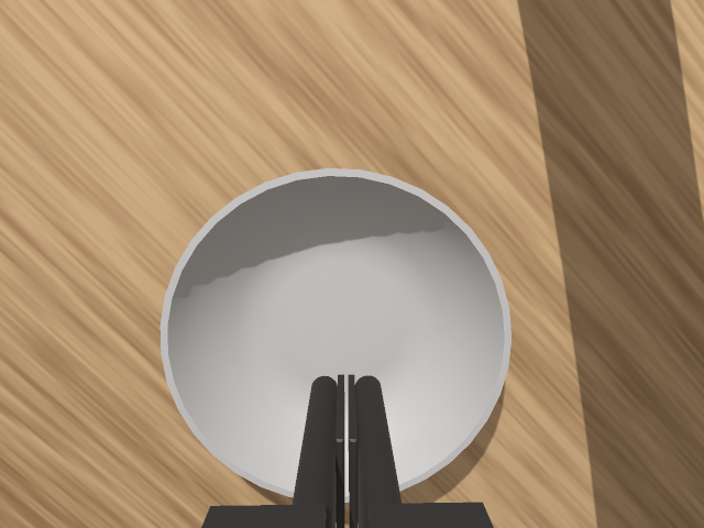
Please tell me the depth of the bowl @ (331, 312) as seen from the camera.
Roughly 9.3 in from the viewpoint.
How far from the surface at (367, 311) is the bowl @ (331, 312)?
About 0.7 in apart.
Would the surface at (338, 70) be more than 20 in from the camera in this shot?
no
